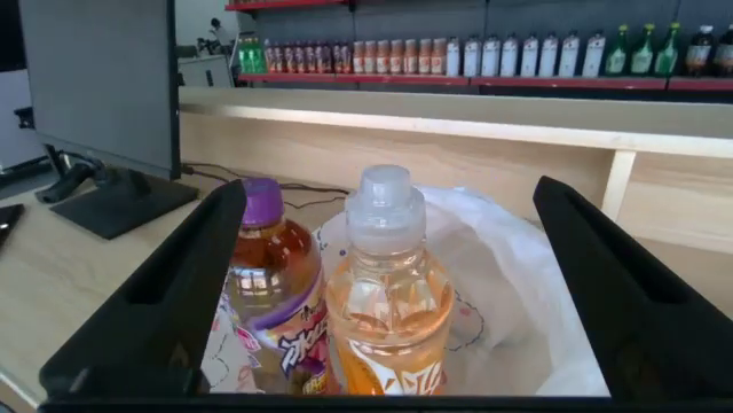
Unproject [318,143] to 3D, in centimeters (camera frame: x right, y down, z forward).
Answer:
(-8.0, -10.7, 65.4)

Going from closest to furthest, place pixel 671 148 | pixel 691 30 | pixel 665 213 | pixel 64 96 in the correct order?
pixel 671 148 < pixel 665 213 < pixel 64 96 < pixel 691 30

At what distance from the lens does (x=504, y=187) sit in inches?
21.01

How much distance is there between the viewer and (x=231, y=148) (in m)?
0.774

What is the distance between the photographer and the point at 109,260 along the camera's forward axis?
0.530m

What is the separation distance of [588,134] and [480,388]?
276 mm

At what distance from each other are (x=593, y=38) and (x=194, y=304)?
1953 millimetres

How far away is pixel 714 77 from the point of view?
4.677 ft

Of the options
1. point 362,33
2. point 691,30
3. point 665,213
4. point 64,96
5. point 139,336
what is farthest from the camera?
point 362,33

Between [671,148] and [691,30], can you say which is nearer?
[671,148]

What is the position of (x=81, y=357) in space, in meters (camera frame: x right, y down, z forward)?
(-0.047, 0.025, 0.062)

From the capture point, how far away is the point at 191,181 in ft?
2.447

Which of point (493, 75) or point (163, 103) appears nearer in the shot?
point (163, 103)

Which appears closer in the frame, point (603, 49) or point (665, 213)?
point (665, 213)

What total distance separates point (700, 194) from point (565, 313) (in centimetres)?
32.8

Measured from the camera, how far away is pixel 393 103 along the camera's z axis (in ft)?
1.795

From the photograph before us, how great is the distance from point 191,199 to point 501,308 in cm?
56.3

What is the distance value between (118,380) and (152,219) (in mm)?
648

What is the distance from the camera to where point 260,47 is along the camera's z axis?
2175 mm

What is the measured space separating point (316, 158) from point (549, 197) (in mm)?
581

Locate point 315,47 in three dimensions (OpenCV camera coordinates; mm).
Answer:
(-277, -886, 2105)

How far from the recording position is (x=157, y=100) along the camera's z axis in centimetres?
49.1

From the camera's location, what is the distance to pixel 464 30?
1969 millimetres
